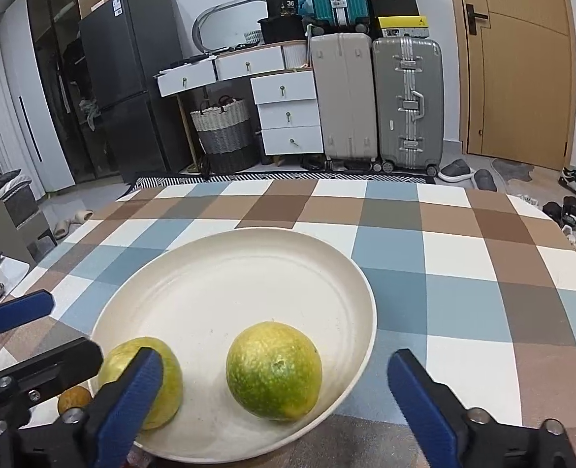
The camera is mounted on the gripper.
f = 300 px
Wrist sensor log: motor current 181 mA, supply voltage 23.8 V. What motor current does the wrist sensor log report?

The reported motor current is 181 mA.

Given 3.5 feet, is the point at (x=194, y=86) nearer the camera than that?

Nope.

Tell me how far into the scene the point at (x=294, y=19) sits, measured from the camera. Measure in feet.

4.8 feet.

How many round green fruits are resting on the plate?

There are two round green fruits on the plate.

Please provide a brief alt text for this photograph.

Green fruit on a plate in a furnished room

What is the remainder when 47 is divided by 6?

Five

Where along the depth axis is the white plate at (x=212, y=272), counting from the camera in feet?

0.9 feet.

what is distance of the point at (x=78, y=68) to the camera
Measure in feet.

6.5 feet.

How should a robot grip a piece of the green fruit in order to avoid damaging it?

It should close its fingers gently around the middle of the fruit, using only enough force to prevent slipping.

